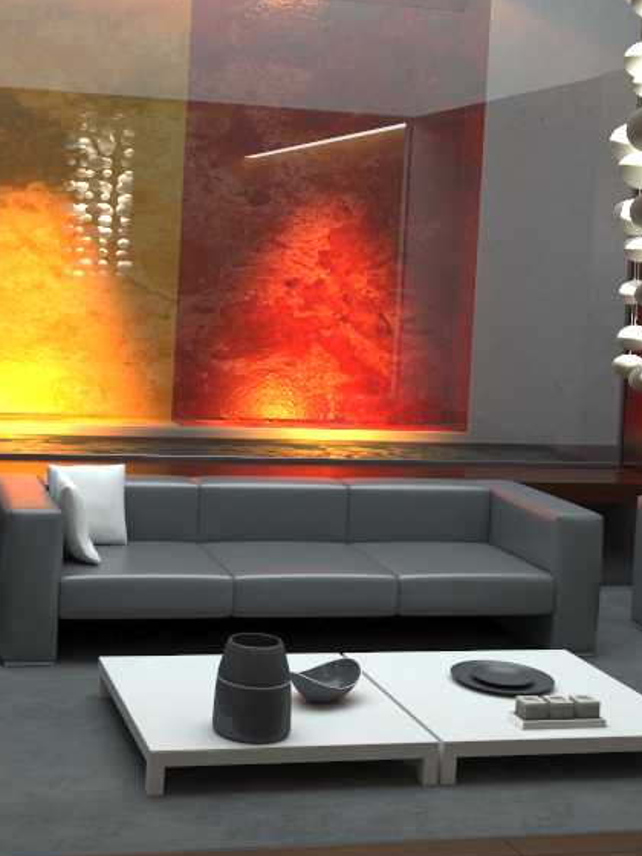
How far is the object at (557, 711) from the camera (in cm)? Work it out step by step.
Edge pixels: (509, 713), (601, 713)
Physical size ≈ 32.6 cm
Apparent size = 601 - 509 = 92 px
Focal length ≈ 1360 px
Distance = focal length * physical size / apparent size = 1360 * 32.6 / 92 = 481.9 cm
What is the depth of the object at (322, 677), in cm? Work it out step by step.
Edge pixels: (297, 689), (360, 669)
Physical size ≈ 24.5 cm
Apparent size = sqrt((360 - 297)^2 + (689 - 669)^2) = 66 px
Distance = focal length * physical size / apparent size = 1360 * 24.5 / 66 = 504.8 cm
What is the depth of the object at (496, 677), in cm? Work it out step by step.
Edge pixels: (451, 673), (554, 681)
Physical size ≈ 40.2 cm
Apparent size = sqrt((554 - 451)^2 + (681 - 673)^2) = 103 px
Distance = focal length * physical size / apparent size = 1360 * 40.2 / 103 = 530.8 cm
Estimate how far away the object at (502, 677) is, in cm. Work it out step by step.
Edge pixels: (471, 673), (532, 677)
Physical size ≈ 23.8 cm
Apparent size = sqrt((532 - 471)^2 + (677 - 673)^2) = 61 px
Distance = focal length * physical size / apparent size = 1360 * 23.8 / 61 = 530.6 cm
